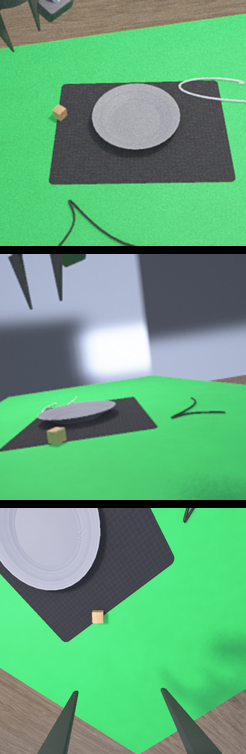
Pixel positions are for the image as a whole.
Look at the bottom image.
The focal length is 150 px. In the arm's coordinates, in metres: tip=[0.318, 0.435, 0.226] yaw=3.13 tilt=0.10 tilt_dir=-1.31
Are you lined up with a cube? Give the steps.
Cube: pixel (98, 616)
Spot straight below the gripper: (112, 619)
Offset right in the image ~ -0.033 m
Offset up in the image ~ 0.014 m
Image right, in the arm's axes = (cos(yaw), sin(yaw)) = (cos(3.13), sin(3.13)) = (-1.000, 0.012)
Image up, in the arm's axes = (-sin(yaw), cos(yaw)) = (-0.012, -1.000)
Move = offset right * image right + offset up * image up = -0.033 * (-1.000, 0.012) + 0.014 * (-0.012, -1.000) = (0.033, -0.014) m
Target = tip + move = (0.318, 0.435) + (0.033, -0.014) = (0.351, 0.421) m
Distance to move = sqrt(0.033**2 + (-0.014)**2) = 0.036 m
Lined up (within 0.02 m)? 0.036 >= 0.02, so no
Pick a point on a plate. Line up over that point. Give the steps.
Plate: pixel (44, 543)
Spot straight below the gripper: (112, 619)
Offset right in the image ~ -0.131 m
Offset up in the image ~ 0.153 m
Image right, in the arm's axes = (cos(yaw), sin(yaw)) = (cos(3.13), sin(3.13)) = (-1.000, 0.012)
Image up, in the arm's axes = (-sin(yaw), cos(yaw)) = (-0.012, -1.000)
Move = offset right * image right + offset up * image up = -0.131 * (-1.000, 0.012) + 0.153 * (-0.012, -1.000) = (0.129, -0.155) m
Target = tip + move = (0.318, 0.435) + (0.129, -0.155) = (0.447, 0.280) m
Distance to move = sqrt(0.129**2 + (-0.155)**2) = 0.202 m
Lined up already (within 0.02 m)? 0.202 >= 0.02, so no
